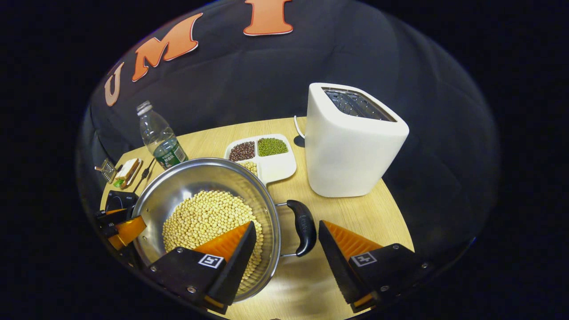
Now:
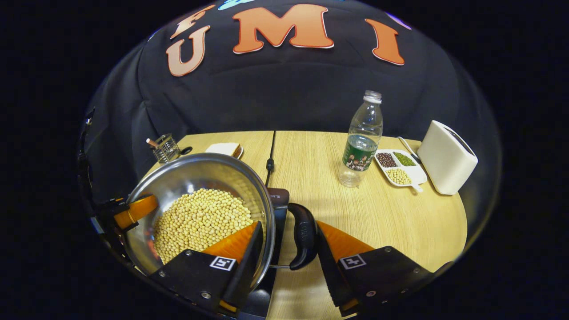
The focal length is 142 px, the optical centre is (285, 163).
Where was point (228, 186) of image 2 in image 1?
[227, 186]
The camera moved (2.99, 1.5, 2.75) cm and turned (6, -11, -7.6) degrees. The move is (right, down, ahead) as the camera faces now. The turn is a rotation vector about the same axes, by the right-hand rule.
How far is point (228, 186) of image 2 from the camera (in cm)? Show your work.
Same point in image 1: (227, 186)
Lens distortion: small
Corrected for the turn = (227, 186) rotated by (-6, 11, 7.6) degrees = (253, 194)
Parallax in x = 253 - 228 = 25 px
Pixels from centre = 253 - 285 = -32 px
Depth = (focal length * move right - pixels from centre * move ahead) / parallax = (142 * 2.99 - (-32) * 2.75) / 25 = (424.58 - (-88)) / 25 = 512.58 / 25 = 20.5 cm
